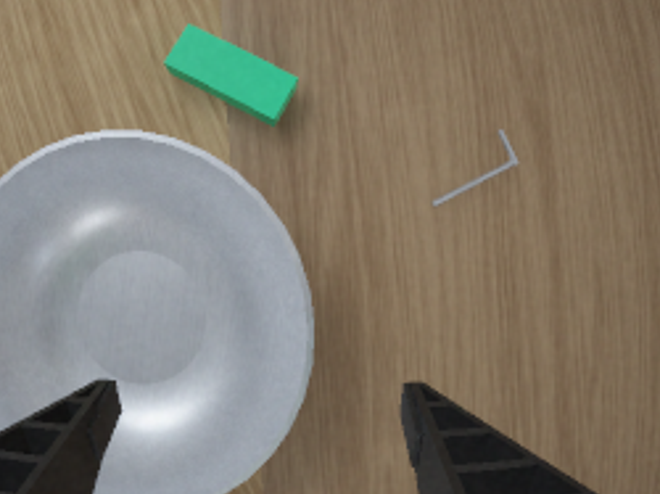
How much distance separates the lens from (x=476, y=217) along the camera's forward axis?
291 millimetres

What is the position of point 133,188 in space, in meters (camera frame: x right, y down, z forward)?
(-0.096, -0.029, 0.255)

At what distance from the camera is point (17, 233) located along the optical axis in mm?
241

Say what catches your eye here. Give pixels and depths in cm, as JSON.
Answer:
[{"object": "bowl", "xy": [135, 310], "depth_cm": 26.9}, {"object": "block", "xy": [231, 75], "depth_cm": 26.1}, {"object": "hex key", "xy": [481, 178], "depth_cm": 28.8}]

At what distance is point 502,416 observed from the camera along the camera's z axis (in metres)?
0.292

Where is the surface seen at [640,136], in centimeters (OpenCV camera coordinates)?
(19.6, -7.0, 30.2)

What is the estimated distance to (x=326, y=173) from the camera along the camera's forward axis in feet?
0.929

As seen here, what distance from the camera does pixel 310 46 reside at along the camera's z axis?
28.3 centimetres

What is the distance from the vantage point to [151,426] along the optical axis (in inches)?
10.33

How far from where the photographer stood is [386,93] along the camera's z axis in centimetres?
28.7

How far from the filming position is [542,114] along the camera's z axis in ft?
0.969
